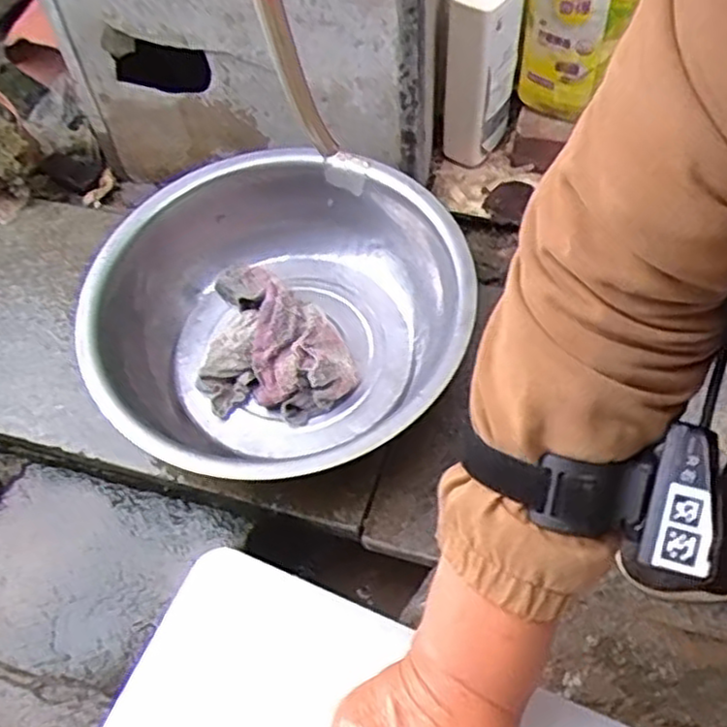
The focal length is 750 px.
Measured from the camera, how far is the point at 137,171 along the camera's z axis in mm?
939

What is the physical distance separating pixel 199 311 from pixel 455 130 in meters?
0.364

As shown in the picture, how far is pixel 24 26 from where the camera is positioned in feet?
2.775

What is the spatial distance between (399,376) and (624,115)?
0.482 metres

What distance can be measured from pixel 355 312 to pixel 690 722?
47.1cm

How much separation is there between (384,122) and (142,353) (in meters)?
0.342

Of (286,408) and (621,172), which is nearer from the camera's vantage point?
(621,172)

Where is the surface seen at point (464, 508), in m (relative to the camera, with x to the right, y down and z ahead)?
(0.049, 0.070, 0.362)

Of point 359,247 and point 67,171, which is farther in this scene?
point 67,171

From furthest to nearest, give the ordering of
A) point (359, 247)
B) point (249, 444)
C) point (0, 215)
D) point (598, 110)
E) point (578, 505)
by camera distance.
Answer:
point (0, 215) → point (359, 247) → point (249, 444) → point (578, 505) → point (598, 110)

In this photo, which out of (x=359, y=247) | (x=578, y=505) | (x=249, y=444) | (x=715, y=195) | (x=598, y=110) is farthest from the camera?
(x=359, y=247)

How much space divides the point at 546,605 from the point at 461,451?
14.31 inches

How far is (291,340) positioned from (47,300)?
308mm

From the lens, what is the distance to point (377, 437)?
1.972ft

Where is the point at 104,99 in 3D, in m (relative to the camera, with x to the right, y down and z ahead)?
(-0.296, -0.302, 0.858)

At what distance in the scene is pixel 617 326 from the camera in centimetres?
31.7

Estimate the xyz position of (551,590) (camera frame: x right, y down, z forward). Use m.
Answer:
(0.087, 0.106, 0.350)

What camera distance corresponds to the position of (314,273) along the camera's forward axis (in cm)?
80.5

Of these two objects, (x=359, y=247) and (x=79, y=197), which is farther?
(x=79, y=197)

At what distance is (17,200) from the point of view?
2.932ft

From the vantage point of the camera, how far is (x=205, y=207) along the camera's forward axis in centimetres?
77.5

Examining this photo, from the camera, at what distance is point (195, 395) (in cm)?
74.6

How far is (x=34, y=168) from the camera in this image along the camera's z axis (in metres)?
0.886
